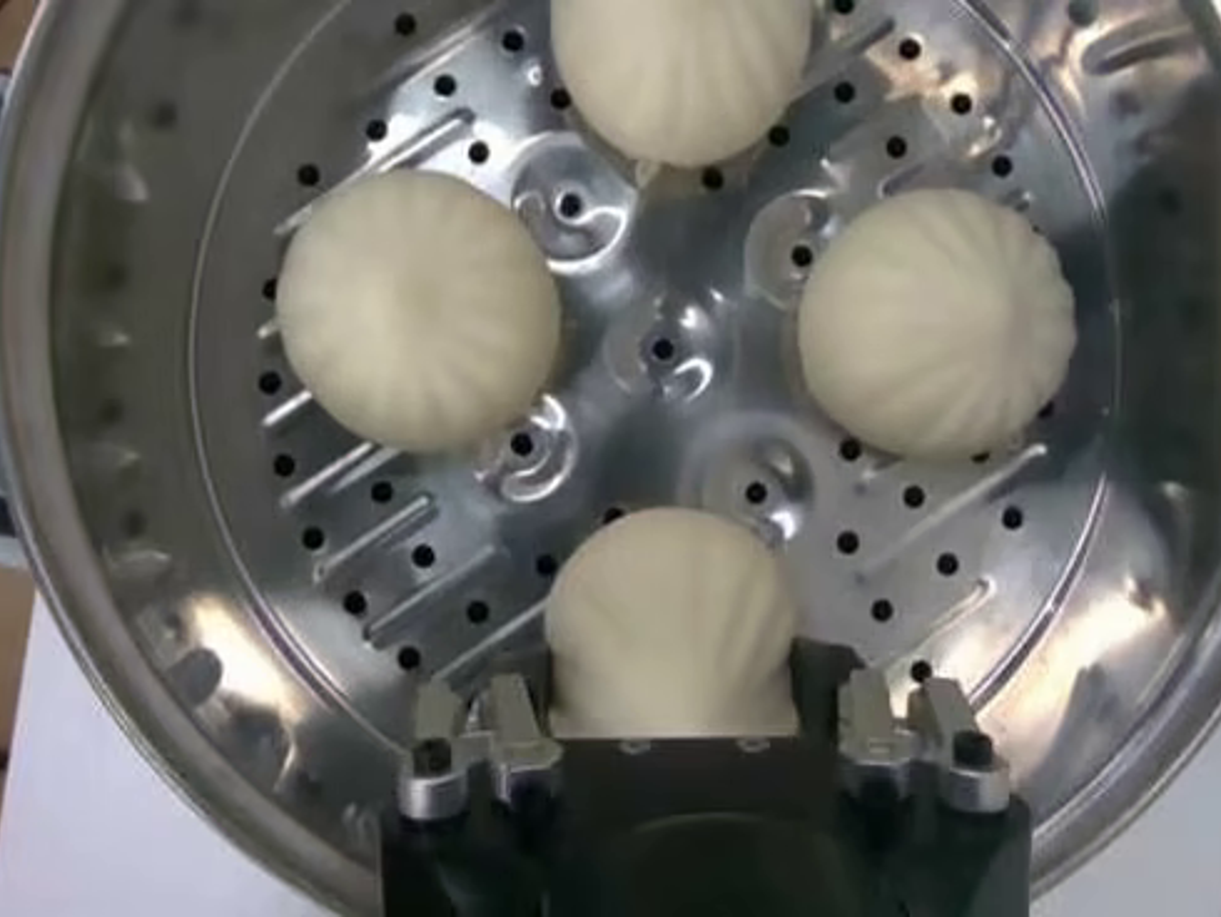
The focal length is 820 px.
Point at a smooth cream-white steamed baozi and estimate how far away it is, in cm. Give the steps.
Position in the image: (938, 335)
Endpoints: (801, 323), (1072, 323)
Size in pixels = 1072 - 801 = 271 px
Real size ~ 6.8 cm
Depth = focal length * real size / size in pixels = 820 * 6.8 / 271 = 20.6 cm
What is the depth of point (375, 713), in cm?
24.2
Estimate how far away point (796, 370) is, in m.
0.25
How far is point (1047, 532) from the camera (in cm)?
24.2
